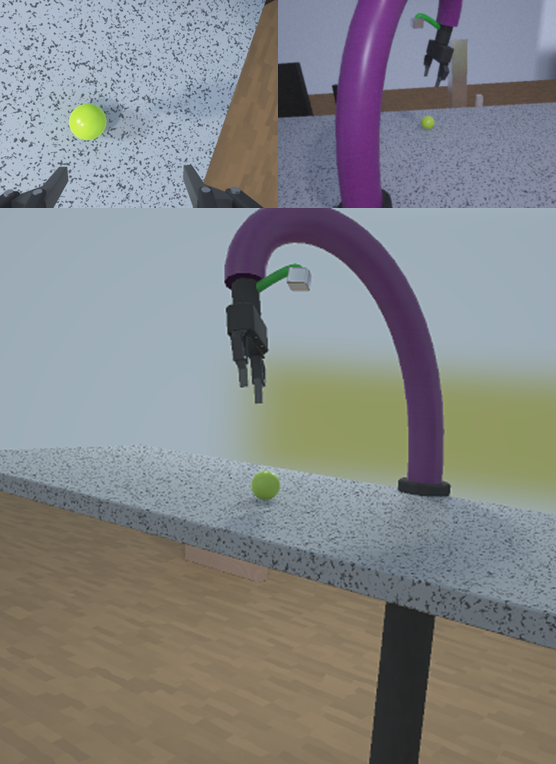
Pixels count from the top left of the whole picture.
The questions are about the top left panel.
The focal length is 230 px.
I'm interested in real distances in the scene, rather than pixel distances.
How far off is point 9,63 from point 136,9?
17.1cm

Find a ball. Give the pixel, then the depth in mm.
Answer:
(87,121), 251 mm

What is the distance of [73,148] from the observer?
11.37 inches

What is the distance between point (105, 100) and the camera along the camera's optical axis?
0.982ft

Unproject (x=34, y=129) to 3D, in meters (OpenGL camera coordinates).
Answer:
(-0.125, -0.030, -0.276)

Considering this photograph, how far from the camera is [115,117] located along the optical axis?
303mm

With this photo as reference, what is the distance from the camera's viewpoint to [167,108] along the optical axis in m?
0.323

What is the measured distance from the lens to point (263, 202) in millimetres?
1406

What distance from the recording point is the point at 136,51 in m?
0.310

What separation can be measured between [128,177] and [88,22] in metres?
0.207

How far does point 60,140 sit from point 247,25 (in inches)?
12.43

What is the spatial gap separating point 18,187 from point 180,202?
0.695 ft

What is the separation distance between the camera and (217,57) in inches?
13.54

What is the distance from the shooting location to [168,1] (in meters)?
0.322

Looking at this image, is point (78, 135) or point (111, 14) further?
point (111, 14)

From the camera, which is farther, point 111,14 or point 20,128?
point 111,14

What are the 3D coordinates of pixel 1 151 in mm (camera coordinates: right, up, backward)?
(-158, -55, -267)
